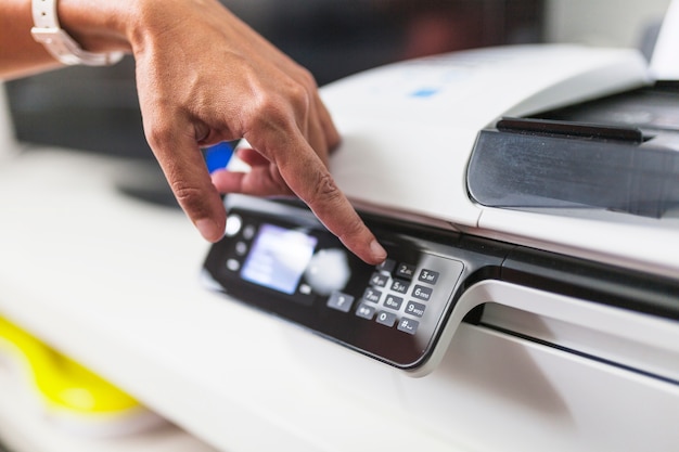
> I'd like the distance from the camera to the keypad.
Roughly 50.3 cm.
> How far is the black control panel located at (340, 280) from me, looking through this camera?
Roughly 53.1 cm.
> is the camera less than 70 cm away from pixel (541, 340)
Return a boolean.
True
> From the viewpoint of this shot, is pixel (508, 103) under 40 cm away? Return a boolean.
False
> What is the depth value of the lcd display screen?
Roughly 56.6 cm.
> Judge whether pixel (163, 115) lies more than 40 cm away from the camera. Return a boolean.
True
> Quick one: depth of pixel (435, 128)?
Roughly 52.6 cm.
